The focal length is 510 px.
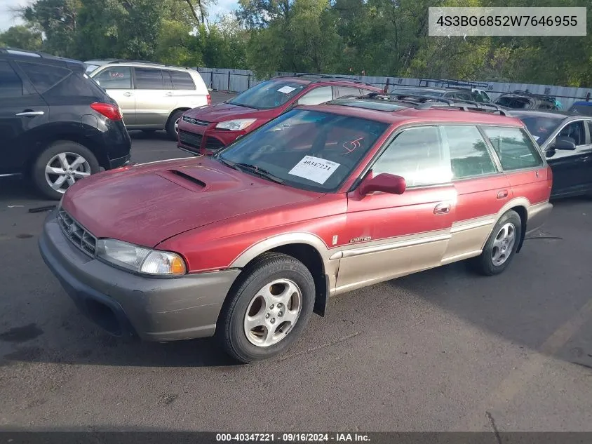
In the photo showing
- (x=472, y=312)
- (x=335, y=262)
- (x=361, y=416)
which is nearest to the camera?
(x=361, y=416)

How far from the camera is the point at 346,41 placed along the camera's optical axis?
130ft

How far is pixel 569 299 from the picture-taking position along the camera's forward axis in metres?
4.83

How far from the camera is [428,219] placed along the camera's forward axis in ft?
13.3

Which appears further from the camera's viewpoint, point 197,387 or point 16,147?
point 16,147

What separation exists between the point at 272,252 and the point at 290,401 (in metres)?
0.92

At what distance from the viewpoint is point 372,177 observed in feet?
12.1

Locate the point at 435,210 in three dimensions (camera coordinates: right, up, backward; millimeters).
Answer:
(1127, 96, -4089)

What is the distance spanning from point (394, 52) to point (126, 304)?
37988 millimetres

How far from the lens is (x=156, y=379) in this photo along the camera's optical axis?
10.2 feet

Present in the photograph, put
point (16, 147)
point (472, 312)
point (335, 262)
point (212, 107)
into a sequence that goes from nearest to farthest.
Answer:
1. point (335, 262)
2. point (472, 312)
3. point (16, 147)
4. point (212, 107)

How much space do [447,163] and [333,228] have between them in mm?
1451

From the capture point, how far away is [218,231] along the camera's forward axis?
9.68ft

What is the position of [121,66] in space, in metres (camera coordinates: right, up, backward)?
(-3.60, 3.21, -10.48)

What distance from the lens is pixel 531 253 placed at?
608 centimetres

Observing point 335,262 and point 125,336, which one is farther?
point 335,262

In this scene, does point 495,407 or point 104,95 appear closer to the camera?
point 495,407

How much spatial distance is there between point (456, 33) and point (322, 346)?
113ft

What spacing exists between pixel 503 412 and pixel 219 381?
5.76 ft

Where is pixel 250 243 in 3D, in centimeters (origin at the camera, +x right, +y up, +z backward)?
(-27, -13, -304)

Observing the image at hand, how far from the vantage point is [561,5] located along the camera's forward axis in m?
29.3

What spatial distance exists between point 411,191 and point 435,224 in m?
0.39

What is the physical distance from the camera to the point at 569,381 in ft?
11.4
